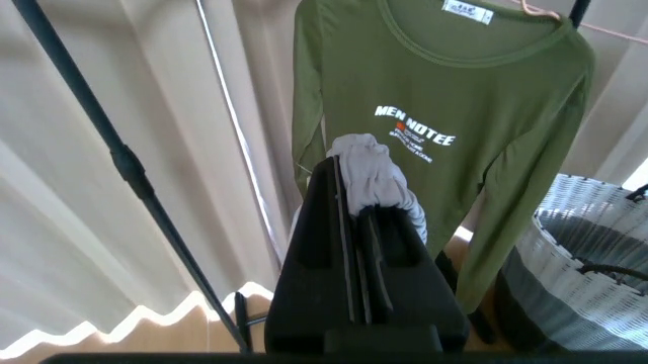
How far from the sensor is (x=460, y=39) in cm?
46.3

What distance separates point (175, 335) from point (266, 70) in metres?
1.008

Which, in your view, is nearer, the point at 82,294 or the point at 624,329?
the point at 624,329

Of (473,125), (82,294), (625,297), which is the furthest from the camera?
(82,294)

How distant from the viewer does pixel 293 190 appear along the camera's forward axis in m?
0.894

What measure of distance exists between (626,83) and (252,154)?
3.411 ft

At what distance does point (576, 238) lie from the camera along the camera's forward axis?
1.039m

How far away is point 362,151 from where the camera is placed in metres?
0.121

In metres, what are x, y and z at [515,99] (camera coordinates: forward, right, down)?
(0.465, 0.275, -0.117)

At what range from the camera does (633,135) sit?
110.3cm

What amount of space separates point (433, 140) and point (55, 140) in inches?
28.29

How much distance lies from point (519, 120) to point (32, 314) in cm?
142.0

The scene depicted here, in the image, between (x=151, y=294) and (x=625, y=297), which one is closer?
(x=625, y=297)

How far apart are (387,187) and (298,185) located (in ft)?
2.522

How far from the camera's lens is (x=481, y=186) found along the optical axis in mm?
583

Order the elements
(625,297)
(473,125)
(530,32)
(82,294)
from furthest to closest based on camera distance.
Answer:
(82,294)
(625,297)
(473,125)
(530,32)

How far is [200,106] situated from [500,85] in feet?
1.743

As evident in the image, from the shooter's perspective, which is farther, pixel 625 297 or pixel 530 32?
pixel 625 297

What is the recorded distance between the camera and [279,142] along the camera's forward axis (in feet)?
2.513

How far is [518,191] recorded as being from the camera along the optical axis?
56.1cm

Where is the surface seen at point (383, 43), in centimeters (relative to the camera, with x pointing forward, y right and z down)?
(51.6, 9.9, -21.5)

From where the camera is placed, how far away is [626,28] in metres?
0.793

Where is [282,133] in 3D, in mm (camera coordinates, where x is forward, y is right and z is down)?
(755, -82, -111)
